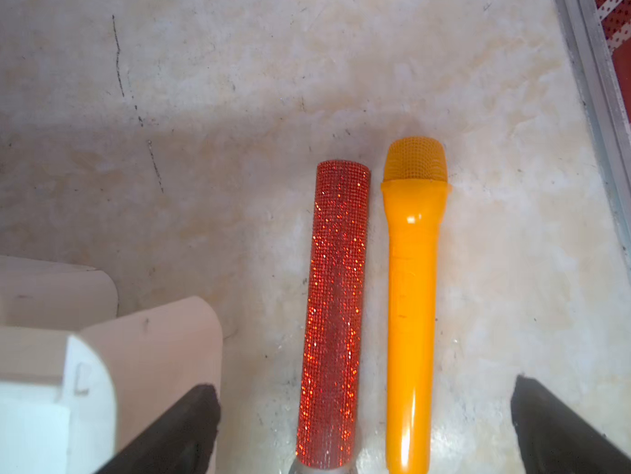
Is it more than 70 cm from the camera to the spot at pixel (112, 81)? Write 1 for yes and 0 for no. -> 0
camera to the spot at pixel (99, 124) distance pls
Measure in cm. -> I'd estimate 28.3 cm.
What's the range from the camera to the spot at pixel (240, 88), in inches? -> It's about 10.5 in away.
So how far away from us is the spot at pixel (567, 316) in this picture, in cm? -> Roughly 21.5 cm.
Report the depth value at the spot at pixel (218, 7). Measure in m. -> The spot at pixel (218, 7) sits about 0.275 m away.
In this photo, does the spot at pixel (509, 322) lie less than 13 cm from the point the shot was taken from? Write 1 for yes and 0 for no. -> 0
